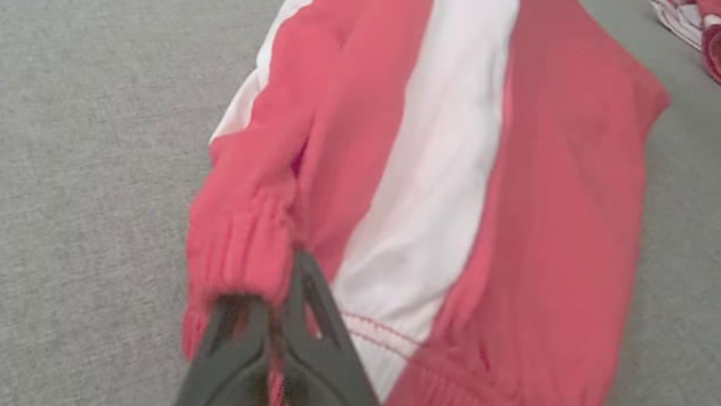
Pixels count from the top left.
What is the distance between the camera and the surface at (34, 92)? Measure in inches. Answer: 8.3 inches
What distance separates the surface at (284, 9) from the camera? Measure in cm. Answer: 30.5 centimetres
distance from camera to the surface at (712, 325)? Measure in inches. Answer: 9.6 inches
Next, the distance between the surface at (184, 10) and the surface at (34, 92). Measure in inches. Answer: 3.9 inches
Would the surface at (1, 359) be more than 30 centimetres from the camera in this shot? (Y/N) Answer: N
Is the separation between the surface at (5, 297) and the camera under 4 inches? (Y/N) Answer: N
